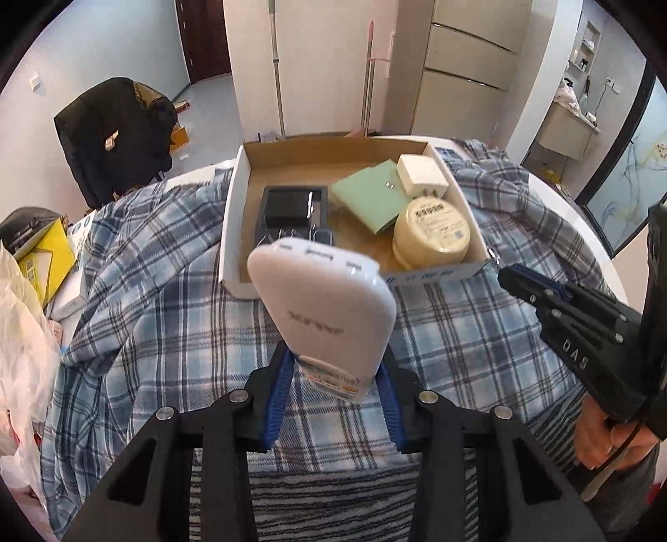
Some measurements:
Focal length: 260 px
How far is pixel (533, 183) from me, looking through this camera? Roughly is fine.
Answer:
353 mm
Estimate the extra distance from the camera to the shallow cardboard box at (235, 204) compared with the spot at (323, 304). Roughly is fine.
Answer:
159 mm
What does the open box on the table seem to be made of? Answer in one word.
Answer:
Cardboard
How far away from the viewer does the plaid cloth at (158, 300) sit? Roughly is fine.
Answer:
199 mm
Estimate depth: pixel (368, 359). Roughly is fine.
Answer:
90 mm
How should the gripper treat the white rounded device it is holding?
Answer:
Grip it firmly but gently, without dropping it.
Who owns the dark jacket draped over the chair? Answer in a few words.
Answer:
Can't tell from the photo.
